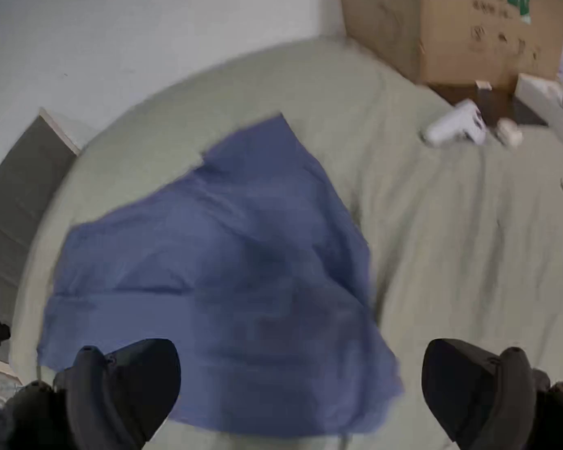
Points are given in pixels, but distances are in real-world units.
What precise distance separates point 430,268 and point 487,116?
0.37 metres

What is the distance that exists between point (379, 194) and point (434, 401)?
0.785 ft

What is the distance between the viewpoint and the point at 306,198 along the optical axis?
0.27 m

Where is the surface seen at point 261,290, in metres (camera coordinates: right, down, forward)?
(-0.020, 0.066, 0.228)

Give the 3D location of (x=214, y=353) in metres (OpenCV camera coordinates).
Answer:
(-0.070, 0.128, 0.204)

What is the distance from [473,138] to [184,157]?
0.52m

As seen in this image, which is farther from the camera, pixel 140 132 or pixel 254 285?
pixel 140 132

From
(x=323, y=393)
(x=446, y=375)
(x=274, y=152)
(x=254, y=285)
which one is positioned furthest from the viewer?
(x=274, y=152)

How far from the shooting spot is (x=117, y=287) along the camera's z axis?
0.29 meters

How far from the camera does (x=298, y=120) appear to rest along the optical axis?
0.39 metres

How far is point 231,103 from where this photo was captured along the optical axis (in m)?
0.51

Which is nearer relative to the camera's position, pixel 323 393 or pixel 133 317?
pixel 323 393

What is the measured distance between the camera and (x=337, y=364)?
6.74 inches

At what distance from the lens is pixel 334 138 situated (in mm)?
338

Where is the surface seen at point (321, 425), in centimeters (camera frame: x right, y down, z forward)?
(3.2, 17.4, 14.8)

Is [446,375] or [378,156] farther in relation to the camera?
[378,156]

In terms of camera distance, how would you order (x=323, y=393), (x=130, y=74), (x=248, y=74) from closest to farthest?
1. (x=323, y=393)
2. (x=248, y=74)
3. (x=130, y=74)

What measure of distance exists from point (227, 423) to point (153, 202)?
14.02 inches

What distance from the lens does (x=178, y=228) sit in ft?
1.05

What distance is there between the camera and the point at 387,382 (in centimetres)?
15.3

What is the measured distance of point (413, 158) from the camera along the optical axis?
0.28 m

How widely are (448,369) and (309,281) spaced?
0.543ft

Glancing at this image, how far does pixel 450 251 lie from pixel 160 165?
52.9cm
